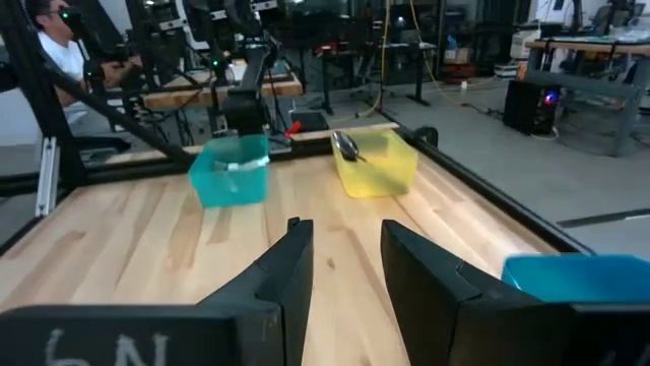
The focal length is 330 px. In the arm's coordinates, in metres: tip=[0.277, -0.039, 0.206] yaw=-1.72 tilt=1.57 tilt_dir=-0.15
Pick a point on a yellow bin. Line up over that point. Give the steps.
Yellow bin: pixel (378, 177)
Going straight down, the gripper lands: below the picture
Offset right in the picture ≈ 0.071 m
Offset up in the picture ≈ 0.413 m
Picture right, in the arm's axes = (cos(yaw), sin(yaw)) = (cos(-1.72), sin(-1.72)) = (-0.149, -0.989)
Picture up, in the arm's axes = (-sin(yaw), cos(yaw)) = (0.989, -0.149)
Move = offset right × picture right + offset up × picture up = 0.071 × (-0.149, -0.989) + 0.413 × (0.989, -0.149) = (0.398, -0.132) m
New position = tip + move = (0.277, -0.039) + (0.398, -0.132) = (0.675, -0.171) m
Length of the move = √(0.398² + (-0.132)²) = 0.419 m
Lined up to begin with (within 0.02 m)? 0.419 ≥ 0.02, so no
